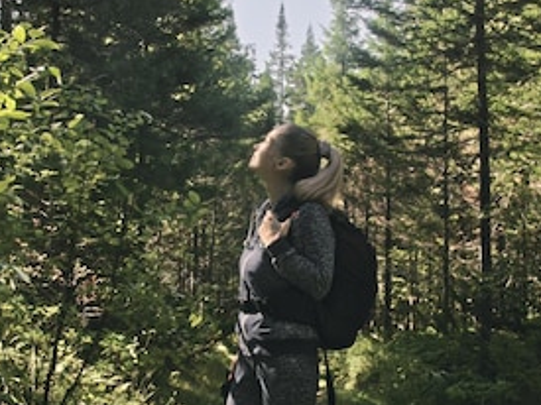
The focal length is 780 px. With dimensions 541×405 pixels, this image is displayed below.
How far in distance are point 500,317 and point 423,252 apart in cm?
1239

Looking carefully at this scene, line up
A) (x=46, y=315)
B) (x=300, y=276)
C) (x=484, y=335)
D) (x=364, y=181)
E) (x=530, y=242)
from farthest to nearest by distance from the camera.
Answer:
(x=364, y=181) → (x=530, y=242) → (x=484, y=335) → (x=46, y=315) → (x=300, y=276)

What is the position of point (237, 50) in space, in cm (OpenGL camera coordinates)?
(-198, 881, -4599)

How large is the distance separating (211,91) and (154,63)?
142 inches

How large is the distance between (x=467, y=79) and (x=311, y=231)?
1502cm

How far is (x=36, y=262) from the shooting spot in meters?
4.53

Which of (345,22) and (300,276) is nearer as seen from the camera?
(300,276)

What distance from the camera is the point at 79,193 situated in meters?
4.41

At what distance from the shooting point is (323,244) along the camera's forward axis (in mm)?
3499

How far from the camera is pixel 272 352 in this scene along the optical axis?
3.48 metres

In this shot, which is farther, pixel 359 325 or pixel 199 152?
pixel 199 152

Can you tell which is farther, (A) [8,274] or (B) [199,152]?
(B) [199,152]

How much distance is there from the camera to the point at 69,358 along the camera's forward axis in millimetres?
4821

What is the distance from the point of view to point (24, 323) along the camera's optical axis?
4.24m

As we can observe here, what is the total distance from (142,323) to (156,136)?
472 inches

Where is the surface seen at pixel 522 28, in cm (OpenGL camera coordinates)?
(424, 292, -1359)

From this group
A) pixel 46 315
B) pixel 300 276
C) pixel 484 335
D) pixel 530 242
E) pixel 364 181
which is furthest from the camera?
pixel 364 181

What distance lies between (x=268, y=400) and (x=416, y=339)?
12986mm

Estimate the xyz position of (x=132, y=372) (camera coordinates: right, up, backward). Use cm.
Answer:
(-99, -122, -553)

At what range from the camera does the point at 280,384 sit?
3.46 m

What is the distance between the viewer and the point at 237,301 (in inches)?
155

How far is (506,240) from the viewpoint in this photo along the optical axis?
19.2 meters

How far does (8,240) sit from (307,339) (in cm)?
157
